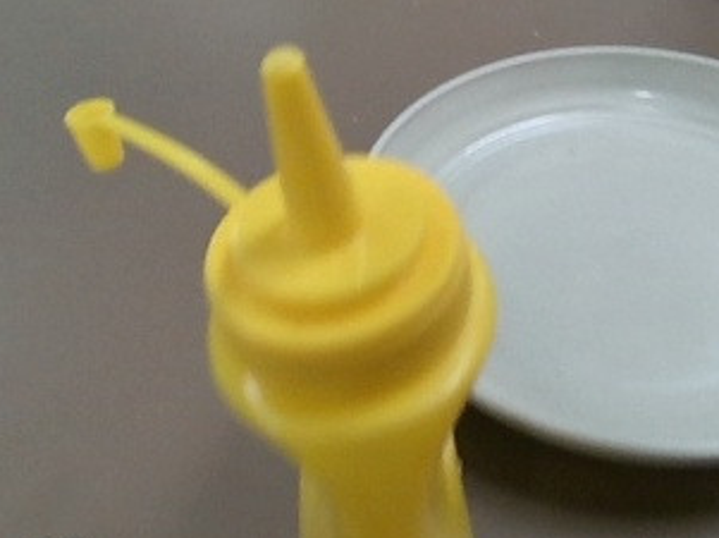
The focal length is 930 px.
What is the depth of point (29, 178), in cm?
37.2
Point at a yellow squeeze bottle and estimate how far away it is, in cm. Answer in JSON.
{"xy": [342, 269], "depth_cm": 12.1}
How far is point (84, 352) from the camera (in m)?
0.31
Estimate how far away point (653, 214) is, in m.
0.34
